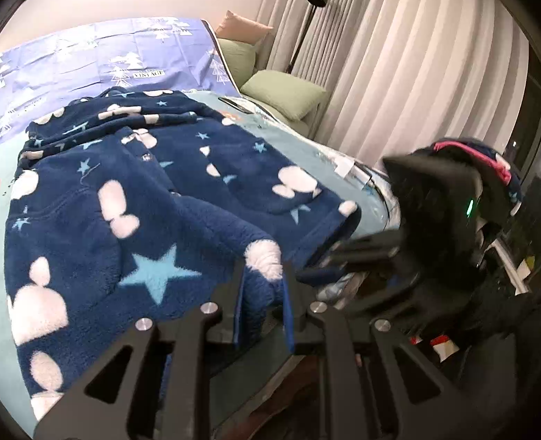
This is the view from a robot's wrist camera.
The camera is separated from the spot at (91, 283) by 4.1 in.
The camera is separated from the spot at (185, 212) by 6.6 in.
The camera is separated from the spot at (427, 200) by 3.5 in.
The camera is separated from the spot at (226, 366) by 5.1 in.
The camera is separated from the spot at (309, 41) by 40.4 in.
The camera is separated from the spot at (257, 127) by 19.2 in.
